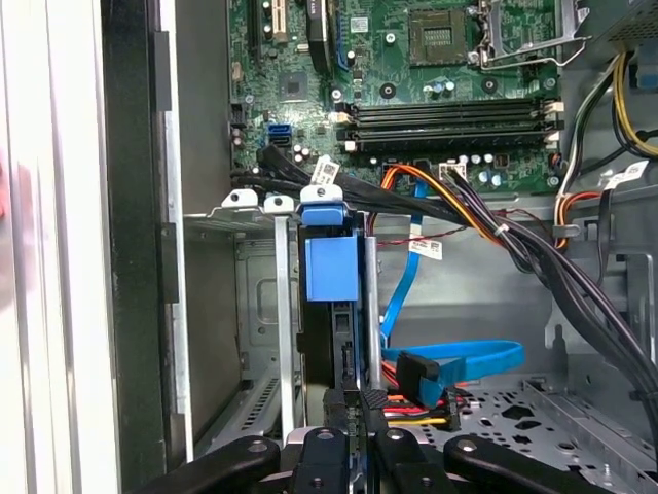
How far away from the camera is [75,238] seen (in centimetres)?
34.3

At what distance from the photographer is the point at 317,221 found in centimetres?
16.6

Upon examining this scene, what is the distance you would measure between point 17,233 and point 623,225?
0.451m

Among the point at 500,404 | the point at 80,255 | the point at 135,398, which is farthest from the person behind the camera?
the point at 80,255

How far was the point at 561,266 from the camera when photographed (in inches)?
8.84

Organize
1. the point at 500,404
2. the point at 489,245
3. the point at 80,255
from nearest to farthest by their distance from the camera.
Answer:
the point at 500,404 → the point at 489,245 → the point at 80,255

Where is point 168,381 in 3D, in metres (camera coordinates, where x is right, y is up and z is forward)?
(-0.063, -0.051, 0.161)

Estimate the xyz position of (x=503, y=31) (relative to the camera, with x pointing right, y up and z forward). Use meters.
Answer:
(0.131, 0.163, 0.299)

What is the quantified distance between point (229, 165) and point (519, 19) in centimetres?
24.0

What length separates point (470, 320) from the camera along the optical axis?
321mm

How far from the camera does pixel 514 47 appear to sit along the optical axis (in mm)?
298

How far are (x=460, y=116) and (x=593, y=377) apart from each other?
203 mm

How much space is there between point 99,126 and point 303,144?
0.179 meters

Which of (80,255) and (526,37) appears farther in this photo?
(80,255)

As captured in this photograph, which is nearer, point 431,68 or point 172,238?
point 172,238

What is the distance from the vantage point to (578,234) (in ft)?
0.872

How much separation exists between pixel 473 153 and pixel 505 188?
0.118ft

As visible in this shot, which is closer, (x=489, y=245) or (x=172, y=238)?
(x=172, y=238)

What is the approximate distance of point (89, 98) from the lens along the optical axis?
34.1 centimetres

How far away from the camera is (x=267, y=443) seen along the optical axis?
4.36 inches

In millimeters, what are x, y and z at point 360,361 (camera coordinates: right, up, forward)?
(15, -48, 177)

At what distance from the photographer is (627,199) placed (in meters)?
0.224

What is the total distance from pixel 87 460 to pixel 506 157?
0.417 metres
